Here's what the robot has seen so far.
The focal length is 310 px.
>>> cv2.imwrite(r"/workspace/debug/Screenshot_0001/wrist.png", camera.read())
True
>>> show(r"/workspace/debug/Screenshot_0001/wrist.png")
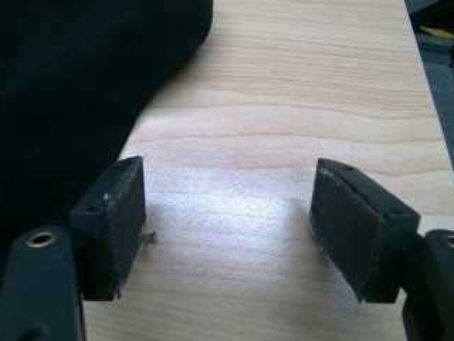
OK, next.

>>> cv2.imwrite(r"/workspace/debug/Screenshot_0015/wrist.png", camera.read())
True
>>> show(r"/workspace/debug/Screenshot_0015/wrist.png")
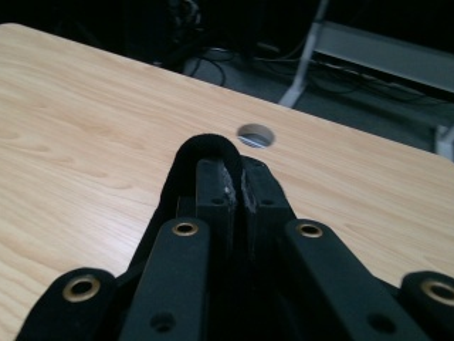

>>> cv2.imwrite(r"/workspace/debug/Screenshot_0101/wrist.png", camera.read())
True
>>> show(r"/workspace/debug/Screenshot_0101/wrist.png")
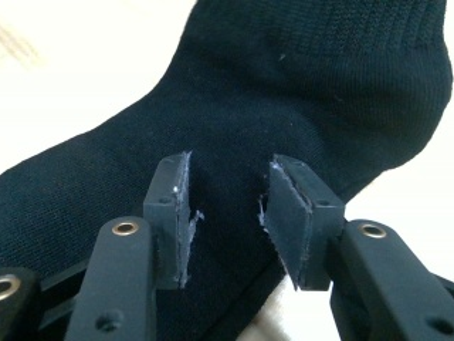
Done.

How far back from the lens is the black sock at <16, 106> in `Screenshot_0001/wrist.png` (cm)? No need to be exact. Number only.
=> 10
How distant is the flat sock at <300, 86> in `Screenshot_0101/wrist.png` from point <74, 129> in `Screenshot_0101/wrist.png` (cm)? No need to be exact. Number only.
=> 9
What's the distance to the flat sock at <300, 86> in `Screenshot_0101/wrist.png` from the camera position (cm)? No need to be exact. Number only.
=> 12
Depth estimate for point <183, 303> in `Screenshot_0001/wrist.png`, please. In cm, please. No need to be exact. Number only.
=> 9
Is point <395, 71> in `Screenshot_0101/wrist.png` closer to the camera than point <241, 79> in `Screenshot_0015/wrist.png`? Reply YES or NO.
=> YES
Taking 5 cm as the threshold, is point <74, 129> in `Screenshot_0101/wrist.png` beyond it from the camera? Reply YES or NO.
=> YES
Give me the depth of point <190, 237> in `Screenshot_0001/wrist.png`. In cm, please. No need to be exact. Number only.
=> 10
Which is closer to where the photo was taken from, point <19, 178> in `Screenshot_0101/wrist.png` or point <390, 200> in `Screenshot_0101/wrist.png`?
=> point <19, 178> in `Screenshot_0101/wrist.png`
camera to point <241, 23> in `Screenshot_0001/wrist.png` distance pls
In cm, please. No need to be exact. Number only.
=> 16
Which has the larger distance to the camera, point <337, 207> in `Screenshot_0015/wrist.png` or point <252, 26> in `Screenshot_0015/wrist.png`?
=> point <252, 26> in `Screenshot_0015/wrist.png`
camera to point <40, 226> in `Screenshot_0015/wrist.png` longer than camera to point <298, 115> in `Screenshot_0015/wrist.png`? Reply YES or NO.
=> NO
